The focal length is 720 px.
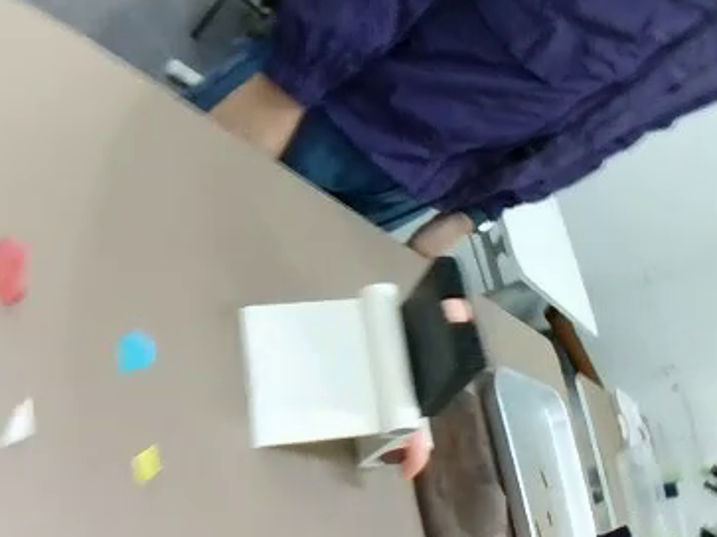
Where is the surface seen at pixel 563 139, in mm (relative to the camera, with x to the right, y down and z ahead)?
(239, -153, 807)

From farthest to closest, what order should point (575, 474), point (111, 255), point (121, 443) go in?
point (575, 474) > point (111, 255) > point (121, 443)

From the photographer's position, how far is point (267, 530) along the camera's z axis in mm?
438

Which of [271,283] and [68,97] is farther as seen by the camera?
[271,283]

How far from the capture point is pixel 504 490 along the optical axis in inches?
31.30

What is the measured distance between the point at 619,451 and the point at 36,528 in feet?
7.37

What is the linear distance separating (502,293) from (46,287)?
1.32m

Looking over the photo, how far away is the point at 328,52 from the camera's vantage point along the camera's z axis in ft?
2.27

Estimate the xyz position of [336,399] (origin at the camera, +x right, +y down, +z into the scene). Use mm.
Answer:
(-15, 89, 479)

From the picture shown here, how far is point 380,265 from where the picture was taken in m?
0.73

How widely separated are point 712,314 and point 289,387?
11.805ft

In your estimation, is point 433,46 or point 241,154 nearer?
point 241,154

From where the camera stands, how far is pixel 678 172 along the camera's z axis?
10.142ft

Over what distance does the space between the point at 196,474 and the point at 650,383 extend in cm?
364.8

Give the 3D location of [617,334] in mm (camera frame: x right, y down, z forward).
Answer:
(1438, 349, 3797)

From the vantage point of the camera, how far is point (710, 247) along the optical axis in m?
3.58

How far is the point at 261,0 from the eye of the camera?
2.82 metres

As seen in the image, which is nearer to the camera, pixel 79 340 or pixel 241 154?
pixel 79 340

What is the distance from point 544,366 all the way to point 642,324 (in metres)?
2.87

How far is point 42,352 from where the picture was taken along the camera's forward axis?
0.34 m

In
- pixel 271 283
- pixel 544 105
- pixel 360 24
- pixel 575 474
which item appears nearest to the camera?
pixel 271 283

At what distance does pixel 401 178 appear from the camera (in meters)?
0.80

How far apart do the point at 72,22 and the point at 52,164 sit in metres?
1.66
